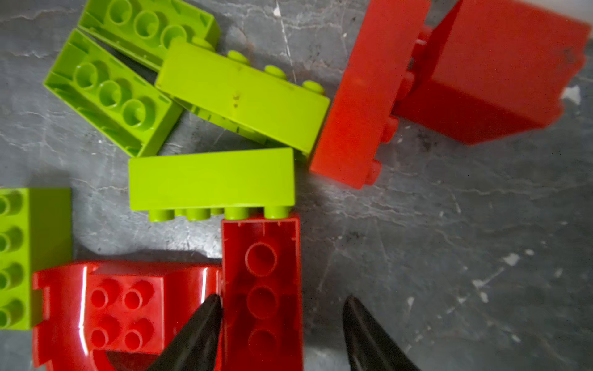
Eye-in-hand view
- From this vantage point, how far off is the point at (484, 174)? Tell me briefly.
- That's 0.095 metres.
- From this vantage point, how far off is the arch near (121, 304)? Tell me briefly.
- That's 0.094 metres.
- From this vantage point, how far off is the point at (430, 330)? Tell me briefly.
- That's 0.097 metres.
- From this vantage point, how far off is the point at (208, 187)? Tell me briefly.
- That's 0.077 metres.
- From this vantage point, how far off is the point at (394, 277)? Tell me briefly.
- That's 0.099 metres.
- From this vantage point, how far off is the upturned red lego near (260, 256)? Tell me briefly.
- That's 0.087 metres.
